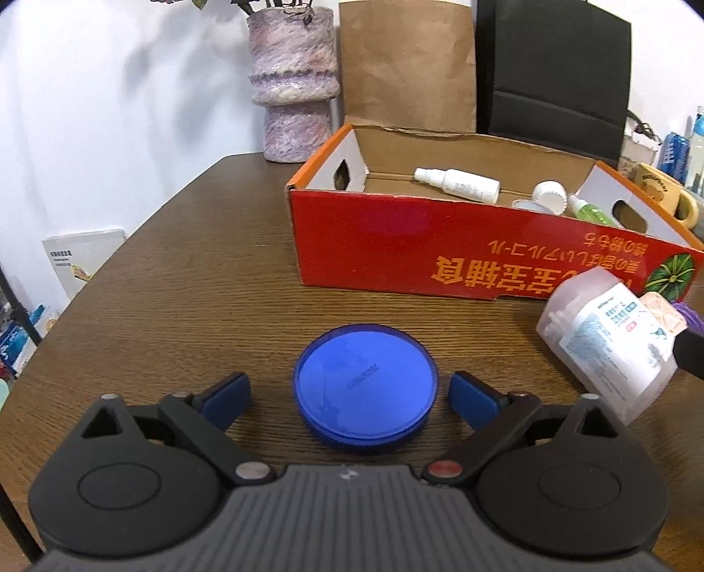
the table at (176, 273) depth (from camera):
241 millimetres
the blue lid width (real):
65 millimetres
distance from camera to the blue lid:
138 millimetres
